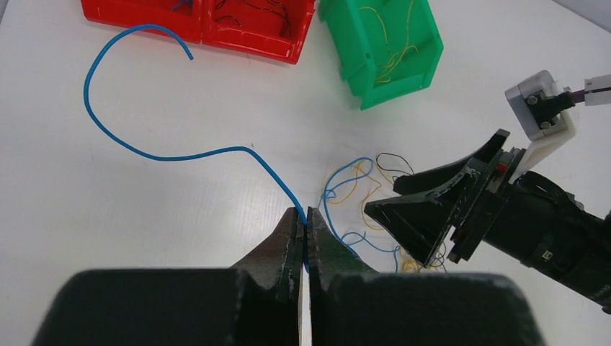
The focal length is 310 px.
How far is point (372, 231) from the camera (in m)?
0.453
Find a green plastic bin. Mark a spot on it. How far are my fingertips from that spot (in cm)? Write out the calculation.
Where the fingertips would meet: at (306, 215), depth: about 14.9 cm
Green plastic bin: at (382, 78), depth: about 43.8 cm
Forward = object depth - fingertip depth = 43.8 - 14.9 = 28.9 cm
Right of the fingertips: about 10.4 cm
Down from the fingertips: about -15.5 cm
Distance = sqrt(forward^2 + right^2 + down^2) = sqrt(28.9^2 + 10.4^2 + (-15.5)^2) = 34.4 cm
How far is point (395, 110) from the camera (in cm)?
47.6
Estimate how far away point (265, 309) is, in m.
0.046
